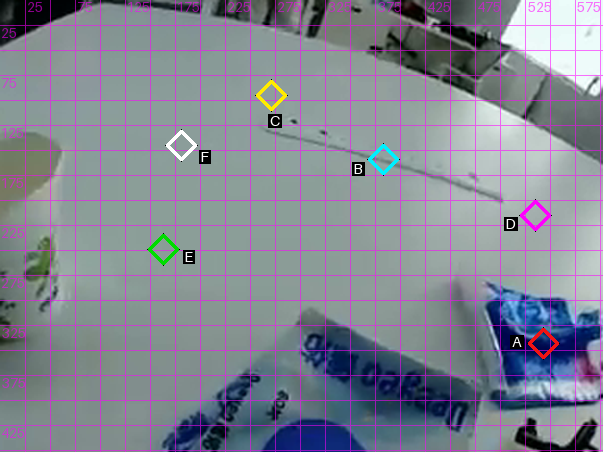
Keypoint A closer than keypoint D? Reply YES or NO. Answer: YES
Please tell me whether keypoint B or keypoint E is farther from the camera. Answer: keypoint B
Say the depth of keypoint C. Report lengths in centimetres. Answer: 51.2
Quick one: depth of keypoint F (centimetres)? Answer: 35.5
